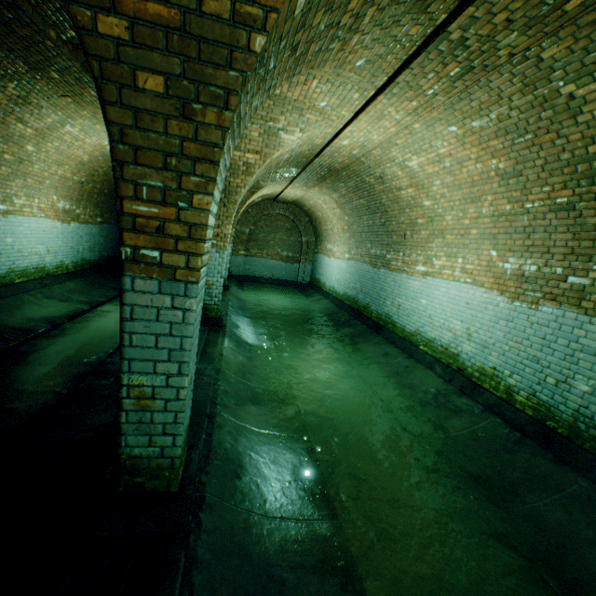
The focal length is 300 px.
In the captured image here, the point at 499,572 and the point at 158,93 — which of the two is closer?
the point at 158,93

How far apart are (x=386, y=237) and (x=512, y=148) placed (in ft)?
15.3

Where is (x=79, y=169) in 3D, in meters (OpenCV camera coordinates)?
(-6.52, -3.85, 8.89)

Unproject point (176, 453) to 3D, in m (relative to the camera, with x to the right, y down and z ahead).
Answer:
(-0.88, 1.12, 2.16)

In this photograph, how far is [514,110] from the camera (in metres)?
3.66

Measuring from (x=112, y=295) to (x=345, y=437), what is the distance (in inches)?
358

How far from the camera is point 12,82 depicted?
5078 millimetres

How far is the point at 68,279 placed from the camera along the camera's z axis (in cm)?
958

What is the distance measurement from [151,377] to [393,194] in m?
7.13

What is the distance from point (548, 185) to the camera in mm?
3973

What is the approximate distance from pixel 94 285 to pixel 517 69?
39.4 feet

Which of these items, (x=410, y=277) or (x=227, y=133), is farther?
(x=410, y=277)

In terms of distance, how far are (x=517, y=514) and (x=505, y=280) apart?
10.7 feet

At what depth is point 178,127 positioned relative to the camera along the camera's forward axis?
65.3 inches

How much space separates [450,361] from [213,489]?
5.04m

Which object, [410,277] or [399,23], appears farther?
[410,277]

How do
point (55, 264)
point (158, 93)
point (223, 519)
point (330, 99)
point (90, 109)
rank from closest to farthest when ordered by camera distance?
point (158, 93)
point (223, 519)
point (330, 99)
point (90, 109)
point (55, 264)

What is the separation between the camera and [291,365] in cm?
663

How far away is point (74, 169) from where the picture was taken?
866 centimetres

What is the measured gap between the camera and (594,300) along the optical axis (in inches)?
144

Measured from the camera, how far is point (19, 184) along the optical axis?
7.04 metres

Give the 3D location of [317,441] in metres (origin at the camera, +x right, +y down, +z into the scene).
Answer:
(0.27, 2.00, 4.14)

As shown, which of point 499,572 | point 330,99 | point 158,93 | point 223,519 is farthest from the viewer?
point 330,99
